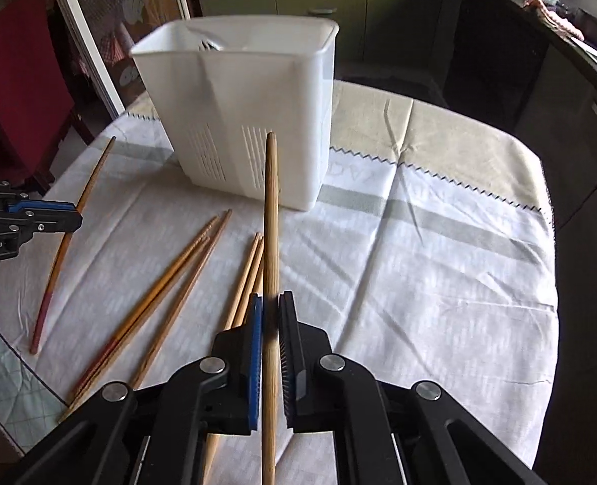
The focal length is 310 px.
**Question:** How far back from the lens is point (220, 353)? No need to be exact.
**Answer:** 9cm

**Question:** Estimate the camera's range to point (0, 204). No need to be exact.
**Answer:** 15cm

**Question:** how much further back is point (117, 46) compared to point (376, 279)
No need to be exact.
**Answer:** 62cm

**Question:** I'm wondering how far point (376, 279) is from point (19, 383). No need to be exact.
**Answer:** 36cm

